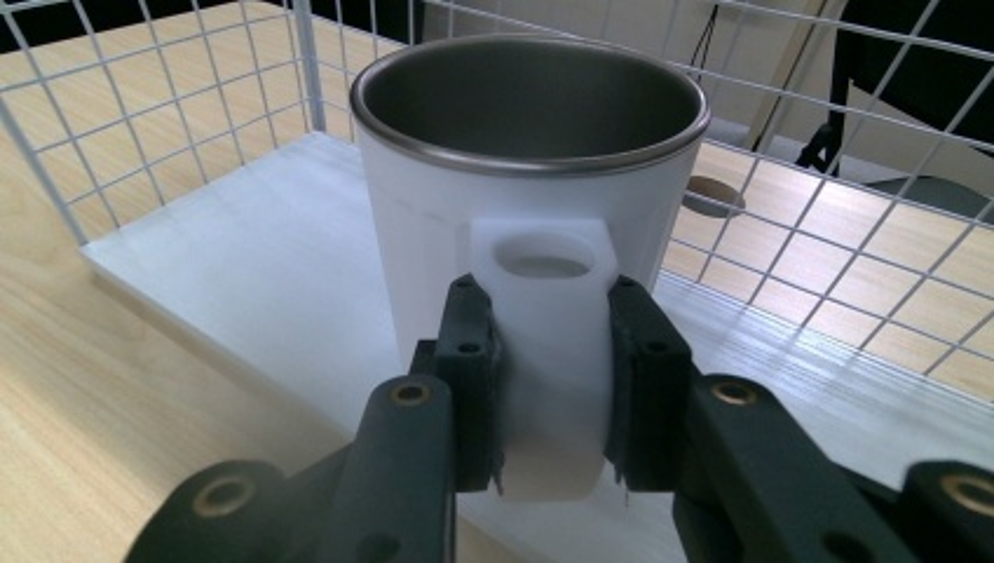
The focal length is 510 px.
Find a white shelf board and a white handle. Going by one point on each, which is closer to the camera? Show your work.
White shelf board: at (249, 261), depth ≈ 23.8 cm
White handle: at (540, 249), depth ≈ 9.2 cm
Depths: 9.2 < 23.8
Answer: white handle
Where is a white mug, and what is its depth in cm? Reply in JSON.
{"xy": [528, 132], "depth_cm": 18.6}
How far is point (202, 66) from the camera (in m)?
0.436
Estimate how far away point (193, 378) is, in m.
0.209
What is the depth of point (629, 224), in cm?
9.9
